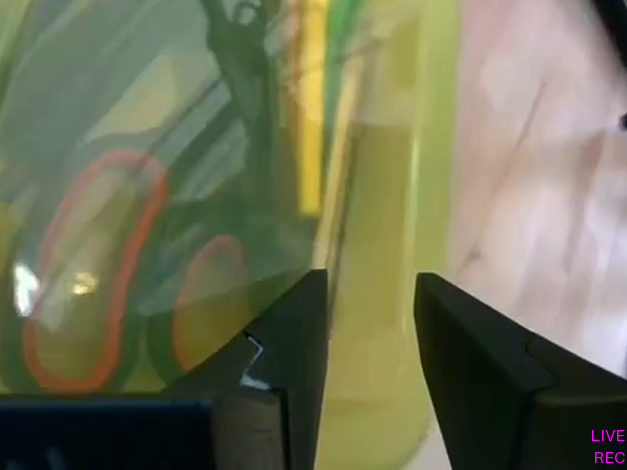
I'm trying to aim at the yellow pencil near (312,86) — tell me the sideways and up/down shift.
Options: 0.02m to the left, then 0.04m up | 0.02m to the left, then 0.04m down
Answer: 0.02m to the left, then 0.04m up
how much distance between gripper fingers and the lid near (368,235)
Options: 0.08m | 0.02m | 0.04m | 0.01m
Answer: 0.08m
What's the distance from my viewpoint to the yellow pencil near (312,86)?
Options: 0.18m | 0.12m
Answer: 0.18m
